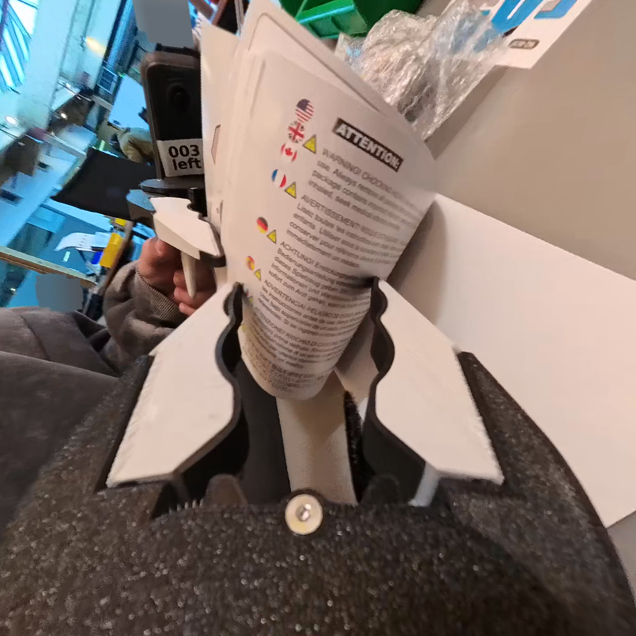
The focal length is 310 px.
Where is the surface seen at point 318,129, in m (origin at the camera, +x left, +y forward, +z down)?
(0.000, 0.104, -0.063)

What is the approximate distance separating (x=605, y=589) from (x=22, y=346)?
40.1 cm

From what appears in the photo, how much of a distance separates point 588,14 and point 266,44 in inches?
6.89

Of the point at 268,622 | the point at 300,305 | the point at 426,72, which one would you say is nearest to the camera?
the point at 268,622

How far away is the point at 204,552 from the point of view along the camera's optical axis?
0.047 metres

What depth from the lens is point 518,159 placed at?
0.164 m

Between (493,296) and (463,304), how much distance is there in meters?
0.014

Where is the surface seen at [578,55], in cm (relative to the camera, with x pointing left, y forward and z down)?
(-12.9, 15.8, -13.0)

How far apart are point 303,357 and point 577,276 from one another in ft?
0.388

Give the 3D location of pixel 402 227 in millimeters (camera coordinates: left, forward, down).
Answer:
(-36, 135, -39)

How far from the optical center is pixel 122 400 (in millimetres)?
75

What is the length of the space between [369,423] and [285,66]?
0.368 feet

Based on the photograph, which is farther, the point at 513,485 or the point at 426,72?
the point at 426,72

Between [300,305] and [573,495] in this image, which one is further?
[300,305]

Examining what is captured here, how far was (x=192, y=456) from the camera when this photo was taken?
0.064 meters

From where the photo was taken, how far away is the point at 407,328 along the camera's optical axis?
102 mm

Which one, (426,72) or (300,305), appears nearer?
(300,305)

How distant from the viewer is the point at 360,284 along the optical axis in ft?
0.453

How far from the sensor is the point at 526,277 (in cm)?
14.2

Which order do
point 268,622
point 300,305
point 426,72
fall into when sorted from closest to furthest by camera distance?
point 268,622, point 300,305, point 426,72

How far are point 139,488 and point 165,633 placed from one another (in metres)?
0.025

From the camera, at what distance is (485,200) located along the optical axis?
0.558 feet

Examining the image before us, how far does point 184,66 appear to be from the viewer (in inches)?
8.26
